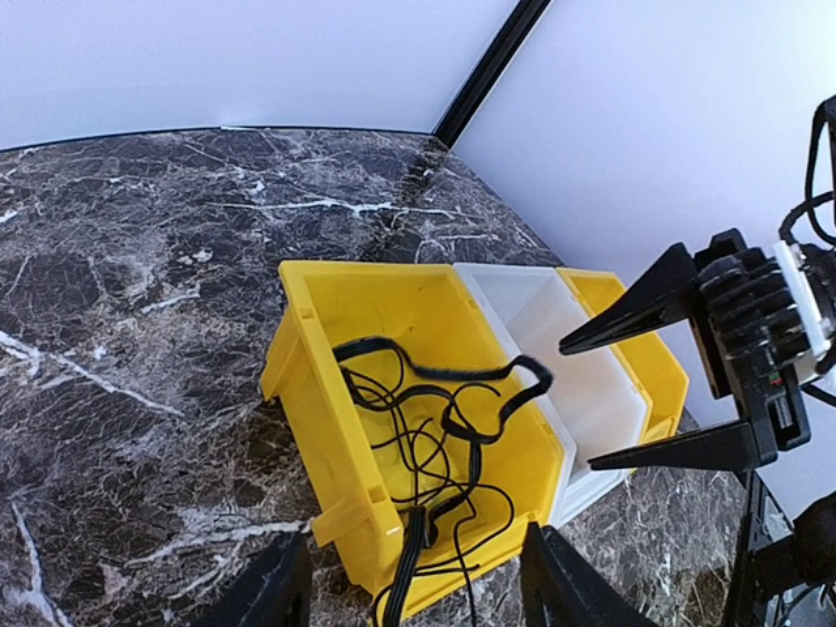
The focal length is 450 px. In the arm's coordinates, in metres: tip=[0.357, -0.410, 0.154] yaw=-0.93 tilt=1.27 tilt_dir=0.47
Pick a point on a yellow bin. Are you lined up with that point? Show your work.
Yellow bin: pixel (419, 306)
Going straight down, the gripper lands at: (279, 612)
Gap right in the picture ≈ 0.048 m
Gap up in the picture ≈ 0.184 m
Picture right, in the arm's axes = (cos(yaw), sin(yaw)) = (cos(-0.93), sin(-0.93)) = (0.598, -0.802)
Picture up, in the arm's axes = (-sin(yaw), cos(yaw)) = (0.802, 0.598)
Move = gap right × picture right + gap up × picture up = 0.048 × (0.598, -0.802) + 0.184 × (0.802, 0.598) = (0.176, 0.072) m
Goal = tip + move = (0.357, -0.410) + (0.176, 0.072) = (0.533, -0.338) m
Length of the move = √(0.176² + 0.072²) = 0.190 m
Lined up (within 0.02 m)? 0.190 ≥ 0.02, so no
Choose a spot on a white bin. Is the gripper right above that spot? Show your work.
White bin: pixel (596, 410)
Going straight down, the gripper lands at: (279, 612)
Gap right in the picture ≈ 0.207 m
Gap up in the picture ≈ 0.152 m
Picture right, in the arm's axes = (cos(yaw), sin(yaw)) = (cos(-0.93), sin(-0.93)) = (0.598, -0.802)
Picture up, in the arm's axes = (-sin(yaw), cos(yaw)) = (0.802, 0.598)
Move = gap right × picture right + gap up × picture up = 0.207 × (0.598, -0.802) + 0.152 × (0.802, 0.598) = (0.246, -0.075) m
Goal = tip + move = (0.357, -0.410) + (0.246, -0.075) = (0.603, -0.485) m
Length of the move = √(0.246² + (-0.075)²) = 0.257 m
Lined up (within 0.02 m)? 0.257 ≥ 0.02, so no
